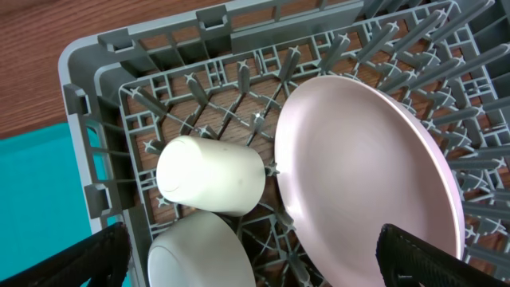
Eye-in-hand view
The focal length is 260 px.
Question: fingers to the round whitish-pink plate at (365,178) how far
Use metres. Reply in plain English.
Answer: The separation between the fingertips and the round whitish-pink plate at (365,178) measures 0.143 m.

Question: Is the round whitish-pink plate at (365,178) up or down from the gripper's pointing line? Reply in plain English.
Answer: In the gripper's own frame, pointing straight at the round whitish-pink plate at (365,178) requires the gripper to move down.

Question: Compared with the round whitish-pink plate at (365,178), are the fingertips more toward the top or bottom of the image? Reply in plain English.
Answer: The fingertips are closer to the bottom edge than the round whitish-pink plate at (365,178).

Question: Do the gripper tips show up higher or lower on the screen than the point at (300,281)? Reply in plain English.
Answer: The gripper tips are higher in the picture.

